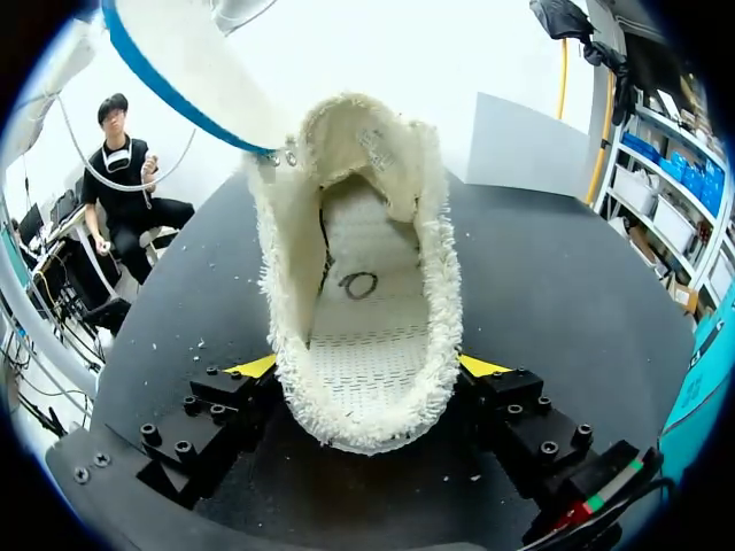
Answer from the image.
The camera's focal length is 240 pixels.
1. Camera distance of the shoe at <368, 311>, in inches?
Somewhere near 5.1 inches.
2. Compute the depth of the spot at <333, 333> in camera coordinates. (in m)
About 0.119 metres.
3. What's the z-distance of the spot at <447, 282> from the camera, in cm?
8.8 centimetres or so.
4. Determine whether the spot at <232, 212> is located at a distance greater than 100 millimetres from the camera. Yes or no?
Yes
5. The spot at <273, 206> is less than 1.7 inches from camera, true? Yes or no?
No
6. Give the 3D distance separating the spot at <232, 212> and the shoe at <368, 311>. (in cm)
They're about 22.3 centimetres apart.
